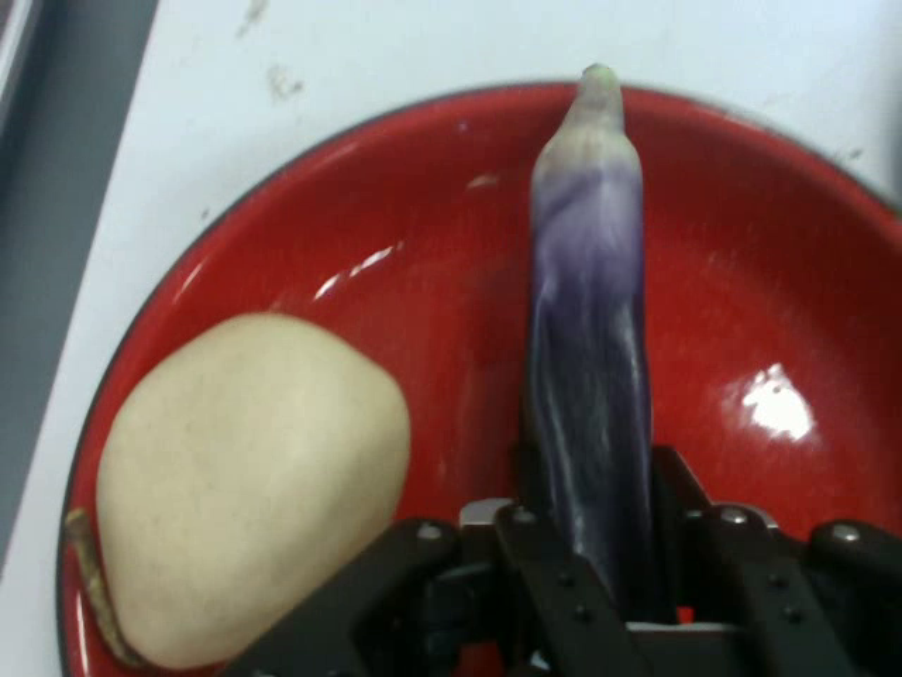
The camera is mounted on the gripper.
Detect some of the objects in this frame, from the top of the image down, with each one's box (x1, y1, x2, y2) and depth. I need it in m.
1. red bowl: [58, 85, 902, 677], 0.244 m
2. beige jicama: [97, 315, 410, 669], 0.196 m

